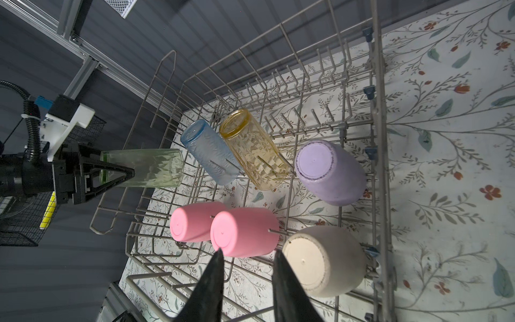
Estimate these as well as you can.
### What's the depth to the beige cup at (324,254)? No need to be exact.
175mm.

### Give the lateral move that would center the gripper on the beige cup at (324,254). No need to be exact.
Right by 72mm.

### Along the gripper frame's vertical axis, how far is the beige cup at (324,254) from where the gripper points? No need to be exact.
Down by 69mm.

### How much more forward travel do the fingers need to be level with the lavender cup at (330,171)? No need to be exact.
114mm.

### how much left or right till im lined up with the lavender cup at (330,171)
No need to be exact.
Right by 90mm.

